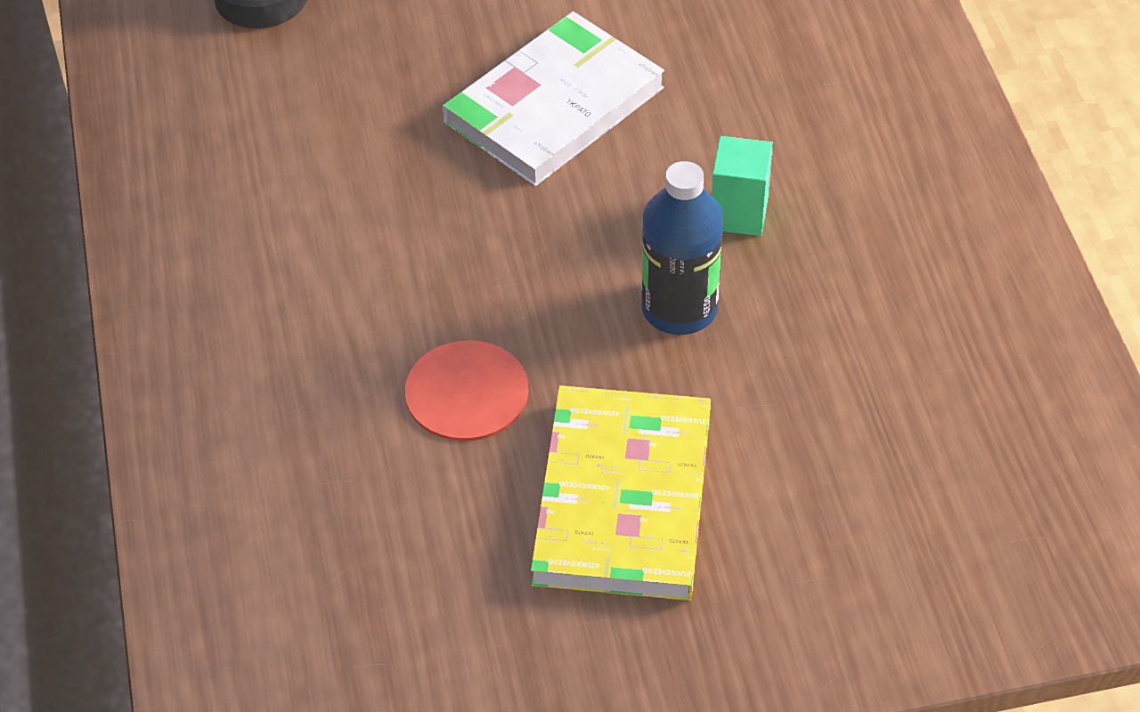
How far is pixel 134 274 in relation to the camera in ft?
6.259

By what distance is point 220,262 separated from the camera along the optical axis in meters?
1.915

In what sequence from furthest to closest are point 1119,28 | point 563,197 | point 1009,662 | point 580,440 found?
point 1119,28 → point 563,197 → point 580,440 → point 1009,662

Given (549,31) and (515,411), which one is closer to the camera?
(515,411)

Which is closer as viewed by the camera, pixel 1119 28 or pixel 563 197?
pixel 563 197

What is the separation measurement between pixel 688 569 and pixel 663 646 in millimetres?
63

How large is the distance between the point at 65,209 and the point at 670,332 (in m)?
1.099

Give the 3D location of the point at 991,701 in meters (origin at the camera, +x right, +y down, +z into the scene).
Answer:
(0.315, 0.259, 1.646)

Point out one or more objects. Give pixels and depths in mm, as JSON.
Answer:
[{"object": "book", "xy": [553, 98], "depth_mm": 2003}, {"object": "bottle", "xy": [681, 253], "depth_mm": 1776}]

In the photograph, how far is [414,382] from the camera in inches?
71.83

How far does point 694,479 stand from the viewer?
1737 millimetres

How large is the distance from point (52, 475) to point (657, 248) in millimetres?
668

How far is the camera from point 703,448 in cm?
175.6

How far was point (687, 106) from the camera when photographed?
202.7cm

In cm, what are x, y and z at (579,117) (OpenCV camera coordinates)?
(0.8, -21.6, 198.8)

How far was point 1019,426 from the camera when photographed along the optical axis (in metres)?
1.792

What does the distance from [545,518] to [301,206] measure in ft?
1.363

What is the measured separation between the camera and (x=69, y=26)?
6.907 feet
